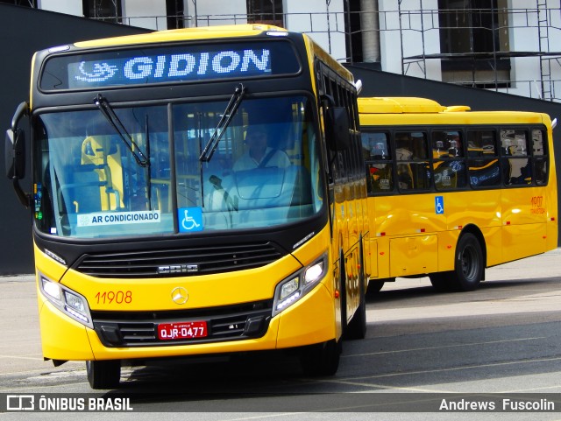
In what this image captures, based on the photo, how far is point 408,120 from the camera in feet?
123

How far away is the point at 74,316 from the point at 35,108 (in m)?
1.96

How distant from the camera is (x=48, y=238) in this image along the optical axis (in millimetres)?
17739

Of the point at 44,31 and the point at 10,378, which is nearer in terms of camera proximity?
the point at 10,378

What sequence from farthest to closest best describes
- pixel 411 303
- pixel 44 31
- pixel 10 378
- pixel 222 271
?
pixel 44 31 > pixel 411 303 > pixel 10 378 > pixel 222 271

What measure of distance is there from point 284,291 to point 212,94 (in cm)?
184

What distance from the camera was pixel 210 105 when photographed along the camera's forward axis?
58.4ft

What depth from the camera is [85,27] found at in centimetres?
5333

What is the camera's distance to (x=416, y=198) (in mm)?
36980

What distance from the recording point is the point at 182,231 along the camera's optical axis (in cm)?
1728

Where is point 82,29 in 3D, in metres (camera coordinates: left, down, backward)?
(4.89, -4.49, -53.30)

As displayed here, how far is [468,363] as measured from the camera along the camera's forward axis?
2031 cm

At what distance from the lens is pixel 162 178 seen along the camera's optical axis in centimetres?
1758

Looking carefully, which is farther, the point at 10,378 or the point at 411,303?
the point at 411,303

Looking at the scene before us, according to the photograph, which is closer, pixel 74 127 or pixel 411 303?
pixel 74 127

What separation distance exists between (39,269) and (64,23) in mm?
35555

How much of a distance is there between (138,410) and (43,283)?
1.69m

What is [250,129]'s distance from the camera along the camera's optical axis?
17.7m

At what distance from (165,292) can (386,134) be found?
65.0 ft

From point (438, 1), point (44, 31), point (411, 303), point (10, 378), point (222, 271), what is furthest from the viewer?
point (438, 1)

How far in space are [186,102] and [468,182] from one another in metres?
21.6

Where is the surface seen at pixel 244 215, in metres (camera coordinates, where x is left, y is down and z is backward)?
(0.29, 0.04, -17.29)

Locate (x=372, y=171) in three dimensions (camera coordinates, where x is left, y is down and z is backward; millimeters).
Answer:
(-1537, -662, -36142)
